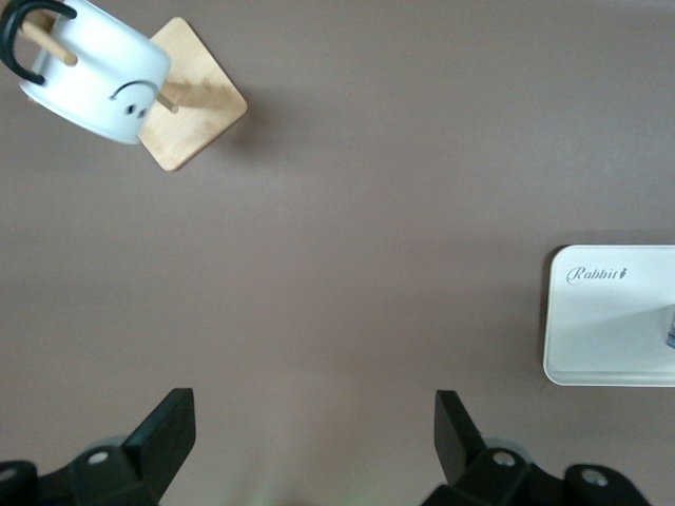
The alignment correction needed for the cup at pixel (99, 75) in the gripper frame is 7 inches left and 7 inches up.
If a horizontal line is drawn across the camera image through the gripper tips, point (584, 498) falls below it.
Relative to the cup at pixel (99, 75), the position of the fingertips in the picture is lower.
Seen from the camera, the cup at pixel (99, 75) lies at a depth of 12 inches.
